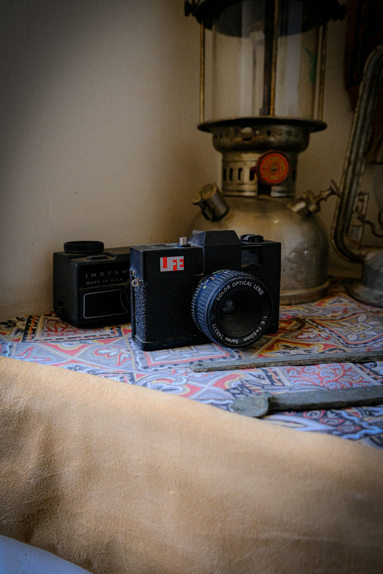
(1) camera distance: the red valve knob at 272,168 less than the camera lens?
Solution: no
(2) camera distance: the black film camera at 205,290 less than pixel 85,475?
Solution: no
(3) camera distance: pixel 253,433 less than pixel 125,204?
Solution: yes
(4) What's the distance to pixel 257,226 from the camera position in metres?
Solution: 0.677 m
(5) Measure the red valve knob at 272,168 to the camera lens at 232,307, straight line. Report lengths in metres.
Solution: 0.179 m
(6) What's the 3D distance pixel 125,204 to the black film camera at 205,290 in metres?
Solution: 0.209 m
